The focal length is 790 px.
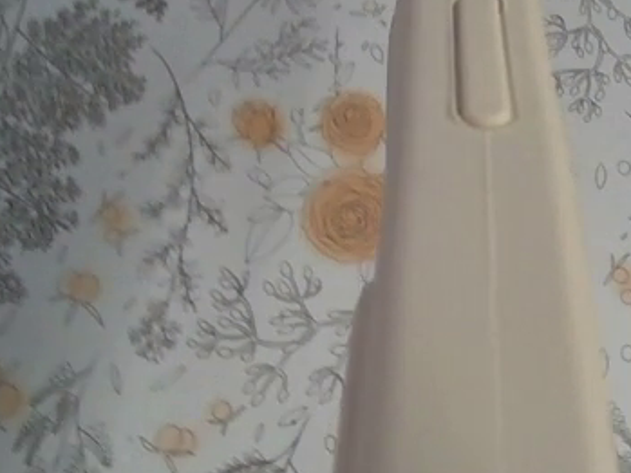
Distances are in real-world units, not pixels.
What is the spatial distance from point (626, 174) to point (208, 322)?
0.180 m

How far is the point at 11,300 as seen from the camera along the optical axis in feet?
1.026

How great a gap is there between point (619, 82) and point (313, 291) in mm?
161

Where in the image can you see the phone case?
[480, 340]

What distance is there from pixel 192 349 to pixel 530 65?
25.5 centimetres

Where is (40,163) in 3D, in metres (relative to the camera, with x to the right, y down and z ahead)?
(-0.106, -0.029, 0.329)

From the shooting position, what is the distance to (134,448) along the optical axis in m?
0.294

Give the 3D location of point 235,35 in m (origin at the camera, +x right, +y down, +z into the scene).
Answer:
(-0.032, -0.086, 0.342)

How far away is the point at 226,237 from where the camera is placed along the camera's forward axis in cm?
31.5

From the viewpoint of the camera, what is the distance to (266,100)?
332 mm

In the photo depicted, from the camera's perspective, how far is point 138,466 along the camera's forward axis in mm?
292

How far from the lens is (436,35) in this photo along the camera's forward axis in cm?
6.6

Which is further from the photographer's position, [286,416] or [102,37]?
[102,37]

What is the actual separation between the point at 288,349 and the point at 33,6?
18.2 cm

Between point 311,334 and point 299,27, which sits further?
point 299,27

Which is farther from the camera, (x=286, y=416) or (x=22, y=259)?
(x=22, y=259)

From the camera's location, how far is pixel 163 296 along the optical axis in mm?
310

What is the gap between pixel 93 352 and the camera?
305 millimetres
